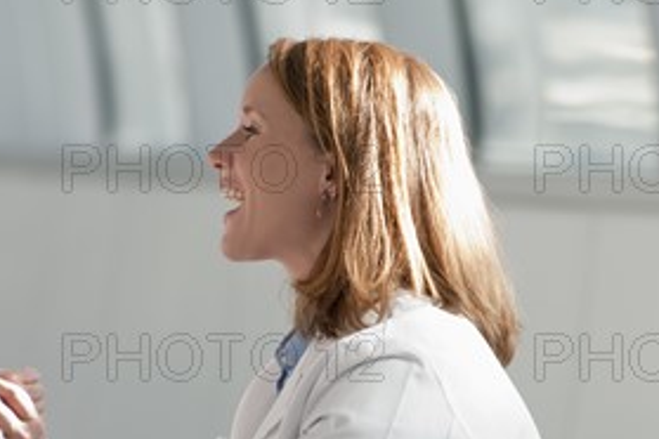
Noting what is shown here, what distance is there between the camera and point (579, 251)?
40.7 feet

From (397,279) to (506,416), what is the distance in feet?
1.13

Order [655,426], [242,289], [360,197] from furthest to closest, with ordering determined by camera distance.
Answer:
[242,289]
[655,426]
[360,197]

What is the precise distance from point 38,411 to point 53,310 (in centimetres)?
1256

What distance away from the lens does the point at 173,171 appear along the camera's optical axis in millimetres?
17163

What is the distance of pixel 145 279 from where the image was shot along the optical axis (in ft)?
56.6

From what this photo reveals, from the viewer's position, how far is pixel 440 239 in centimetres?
600

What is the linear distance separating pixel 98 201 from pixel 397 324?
12.5 meters

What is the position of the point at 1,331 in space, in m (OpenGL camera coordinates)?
(-1.49, -0.51, -19.14)

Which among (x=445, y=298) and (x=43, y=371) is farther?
(x=43, y=371)

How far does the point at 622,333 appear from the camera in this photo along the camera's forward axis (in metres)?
11.9

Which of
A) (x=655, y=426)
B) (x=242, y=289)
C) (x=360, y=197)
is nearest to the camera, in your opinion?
(x=360, y=197)

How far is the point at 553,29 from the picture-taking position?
14996mm

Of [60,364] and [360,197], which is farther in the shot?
[60,364]

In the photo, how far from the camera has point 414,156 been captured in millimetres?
5974

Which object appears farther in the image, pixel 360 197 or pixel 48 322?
pixel 48 322

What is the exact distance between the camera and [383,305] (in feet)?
19.0

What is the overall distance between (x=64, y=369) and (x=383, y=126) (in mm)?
12020

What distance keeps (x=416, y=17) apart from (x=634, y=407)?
161 inches

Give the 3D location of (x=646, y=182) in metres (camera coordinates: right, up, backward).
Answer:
(0.89, 0.10, -11.92)

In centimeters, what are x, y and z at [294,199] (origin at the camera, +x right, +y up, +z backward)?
(-5, 3, -609)

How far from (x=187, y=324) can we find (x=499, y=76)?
176 centimetres

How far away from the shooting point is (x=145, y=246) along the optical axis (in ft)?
56.7
